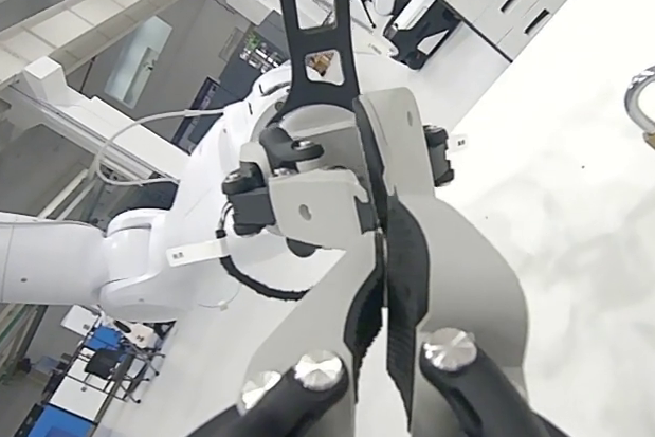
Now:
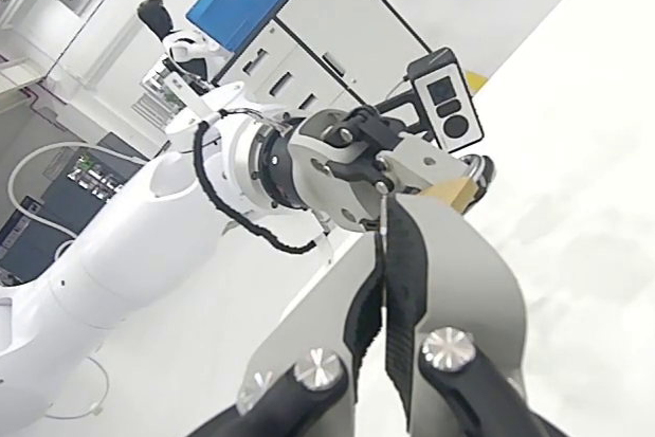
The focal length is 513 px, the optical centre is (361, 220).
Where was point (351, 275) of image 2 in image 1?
moved
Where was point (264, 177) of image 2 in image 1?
moved
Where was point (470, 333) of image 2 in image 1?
moved
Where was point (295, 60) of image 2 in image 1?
out of view
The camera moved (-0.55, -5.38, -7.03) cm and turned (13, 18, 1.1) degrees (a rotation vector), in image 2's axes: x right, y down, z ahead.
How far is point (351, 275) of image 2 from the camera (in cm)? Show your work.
Same point in image 1: it moved, so can't triangulate
Depth by eye: about 12.1 cm
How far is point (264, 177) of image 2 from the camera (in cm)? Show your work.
Same point in image 1: it moved, so can't triangulate
Depth by eye: about 38.4 cm
